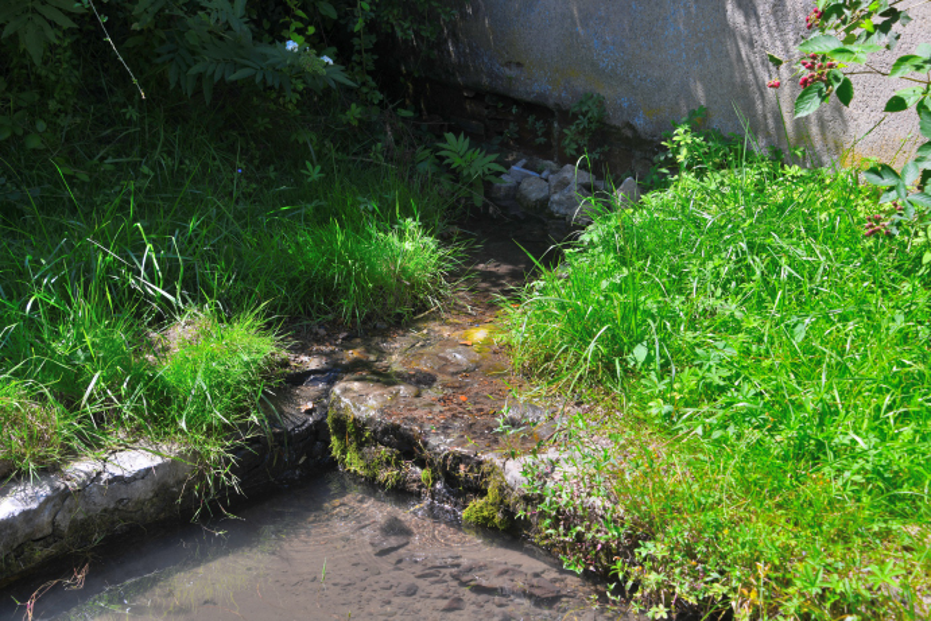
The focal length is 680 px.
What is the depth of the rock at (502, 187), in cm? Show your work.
Endpoints: (490, 187), (517, 187)
Physical size ≈ 21.8 cm
Apparent size = 517 − 490 = 27 px
Distance from the camera = focal length × physical size ÷ apparent size = 680 × 21.8 ÷ 27 = 549.0 cm
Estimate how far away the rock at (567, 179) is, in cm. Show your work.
Endpoints: (548, 181), (592, 175)
Physical size ≈ 33.7 cm
Apparent size = √((592 − 548)² + (181 − 175)²) = 44 px
Distance from the camera = focal length × physical size ÷ apparent size = 680 × 33.7 ÷ 44 = 520.8 cm
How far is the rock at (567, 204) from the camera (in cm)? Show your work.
Endpoints: (548, 204), (591, 204)
Physical size ≈ 31.8 cm
Apparent size = 591 − 548 = 43 px
Distance from the camera = focal length × physical size ÷ apparent size = 680 × 31.8 ÷ 43 = 502.9 cm
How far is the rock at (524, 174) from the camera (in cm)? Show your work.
Endpoints: (509, 168), (540, 178)
Physical size ≈ 25.8 cm
Apparent size = √((540 − 509)² + (178 − 168)²) = 33 px
Distance from the camera = focal length × physical size ÷ apparent size = 680 × 25.8 ÷ 33 = 531.6 cm
